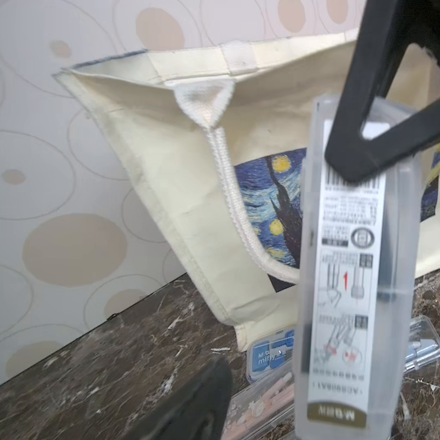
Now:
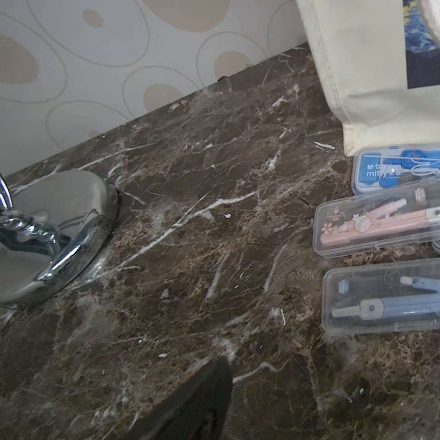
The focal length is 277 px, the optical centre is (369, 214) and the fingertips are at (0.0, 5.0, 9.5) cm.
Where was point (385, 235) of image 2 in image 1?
[279, 409]
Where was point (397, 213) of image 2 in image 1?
[284, 387]
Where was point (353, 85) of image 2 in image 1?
[236, 301]
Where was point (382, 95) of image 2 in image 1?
[260, 300]
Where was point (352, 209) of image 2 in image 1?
[248, 399]
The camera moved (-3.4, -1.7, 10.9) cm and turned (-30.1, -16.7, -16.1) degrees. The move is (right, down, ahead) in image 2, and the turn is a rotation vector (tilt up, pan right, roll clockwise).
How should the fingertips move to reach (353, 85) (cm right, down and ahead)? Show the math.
Match in image 1: (236, 301)
Lens distortion: small, but non-square pixels can throw off triangulation
Depth ≈ 21.2 cm
Right of the camera ≈ -1.2 cm
Down from the camera ≈ -9.2 cm
Offset = (right, down, depth) - fingertips = (-1.2, -9.2, 21.2) - (0.0, 5.0, 9.5) = (-1.2, -14.2, 11.7) cm
Between the fingers? no
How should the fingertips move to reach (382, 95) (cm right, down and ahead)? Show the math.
Match in image 1: (260, 300)
Lens distortion: small, but non-square pixels can throw off triangulation
Depth ≈ 22.0 cm
Right of the camera ≈ 1.0 cm
Down from the camera ≈ -8.9 cm
Offset = (right, down, depth) - fingertips = (1.0, -8.9, 22.0) - (0.0, 5.0, 9.5) = (1.0, -13.9, 12.5) cm
Between the fingers? no
